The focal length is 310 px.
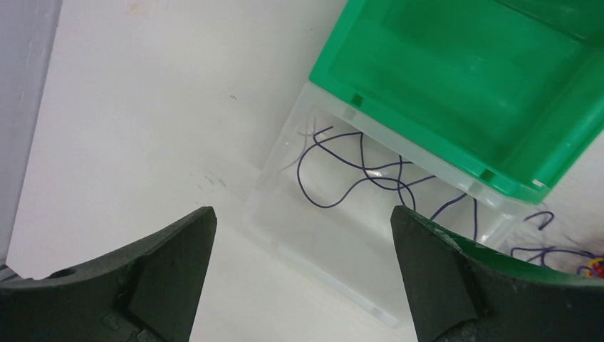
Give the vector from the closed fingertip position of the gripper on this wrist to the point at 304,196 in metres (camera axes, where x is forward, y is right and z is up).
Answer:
(0.151, 0.000, -0.005)

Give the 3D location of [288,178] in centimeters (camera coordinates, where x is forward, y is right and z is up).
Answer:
(30.0, -1.8, -0.6)

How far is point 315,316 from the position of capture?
0.33 meters

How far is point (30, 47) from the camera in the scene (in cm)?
35.3

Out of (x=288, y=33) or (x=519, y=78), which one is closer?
(x=519, y=78)

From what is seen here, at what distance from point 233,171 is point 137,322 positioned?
244mm

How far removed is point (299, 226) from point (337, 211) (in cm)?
4.4

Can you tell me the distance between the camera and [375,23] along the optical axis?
0.25 metres

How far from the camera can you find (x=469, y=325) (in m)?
0.08

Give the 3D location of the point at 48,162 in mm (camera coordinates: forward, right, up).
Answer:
(396, -337, 13)

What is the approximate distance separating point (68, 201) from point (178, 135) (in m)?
0.21

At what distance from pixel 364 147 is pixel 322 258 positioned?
121 mm

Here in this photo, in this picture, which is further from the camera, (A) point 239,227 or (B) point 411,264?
(A) point 239,227

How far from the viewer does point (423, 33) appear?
240mm

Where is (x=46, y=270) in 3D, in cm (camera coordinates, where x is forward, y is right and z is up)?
(44.6, -38.1, -14.4)

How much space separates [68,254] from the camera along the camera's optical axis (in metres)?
0.42

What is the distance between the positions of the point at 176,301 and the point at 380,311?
240mm

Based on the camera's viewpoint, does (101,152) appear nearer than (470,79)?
No

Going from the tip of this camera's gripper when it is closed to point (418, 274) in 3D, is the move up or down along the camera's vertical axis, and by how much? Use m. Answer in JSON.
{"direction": "down", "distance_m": 0.019}

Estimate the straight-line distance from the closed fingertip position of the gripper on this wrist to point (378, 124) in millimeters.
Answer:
79

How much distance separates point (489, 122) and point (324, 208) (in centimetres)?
15.7

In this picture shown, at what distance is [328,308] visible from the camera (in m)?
0.32

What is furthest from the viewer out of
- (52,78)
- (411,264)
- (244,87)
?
(52,78)

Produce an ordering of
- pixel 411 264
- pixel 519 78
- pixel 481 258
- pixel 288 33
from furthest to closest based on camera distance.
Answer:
1. pixel 288 33
2. pixel 519 78
3. pixel 411 264
4. pixel 481 258

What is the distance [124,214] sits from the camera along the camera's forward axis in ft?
1.24

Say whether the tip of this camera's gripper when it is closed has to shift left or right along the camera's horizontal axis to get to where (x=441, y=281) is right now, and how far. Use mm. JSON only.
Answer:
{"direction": "right", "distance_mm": 43}

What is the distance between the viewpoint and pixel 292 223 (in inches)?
12.29
